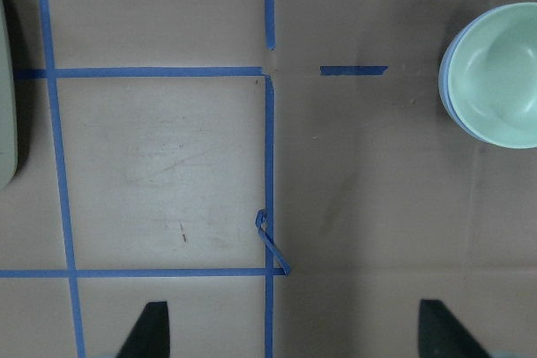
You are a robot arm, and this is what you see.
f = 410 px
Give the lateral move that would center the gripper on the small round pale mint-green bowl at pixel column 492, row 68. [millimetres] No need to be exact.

right by 235 millimeters

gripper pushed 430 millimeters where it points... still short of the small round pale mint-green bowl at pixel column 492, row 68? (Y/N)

N

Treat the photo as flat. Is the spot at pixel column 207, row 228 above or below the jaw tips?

above

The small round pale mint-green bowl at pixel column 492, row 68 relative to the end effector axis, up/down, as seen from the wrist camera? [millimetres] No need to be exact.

up by 125 millimeters

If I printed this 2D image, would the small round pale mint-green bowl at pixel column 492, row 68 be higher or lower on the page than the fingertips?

higher

